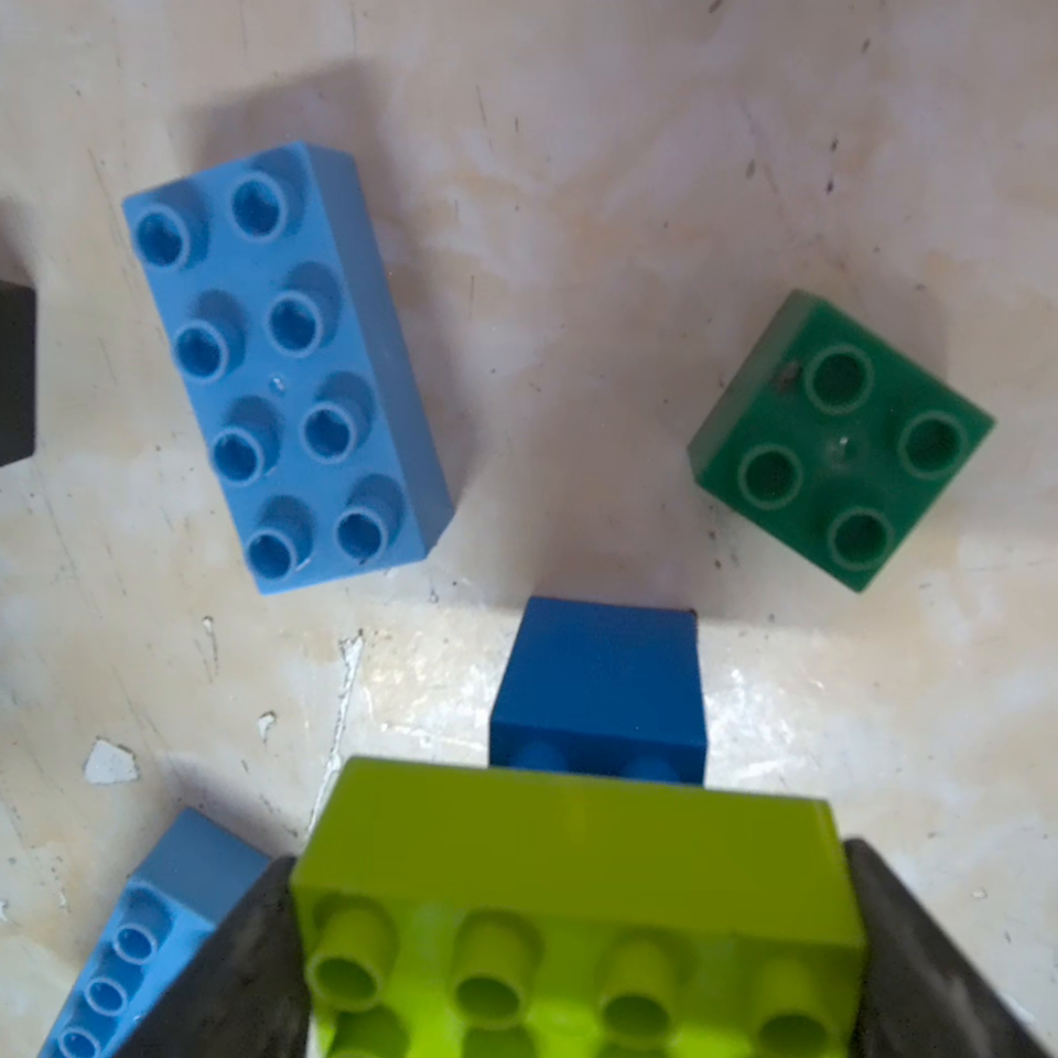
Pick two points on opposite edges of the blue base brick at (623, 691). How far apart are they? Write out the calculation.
Physical size ≈ 3.2 cm
Opposite edges: (501, 681), (703, 699)
Size in the image = √((703 - 501)² + (699 - 681)²) = 203 px
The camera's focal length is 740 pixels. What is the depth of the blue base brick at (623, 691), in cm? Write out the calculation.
Distance = focal length × physical size / size in the image = 740 × 3.2 / 203 = 11.7 cm
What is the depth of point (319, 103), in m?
0.13
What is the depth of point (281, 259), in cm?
11.4
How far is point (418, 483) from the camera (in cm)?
12.6
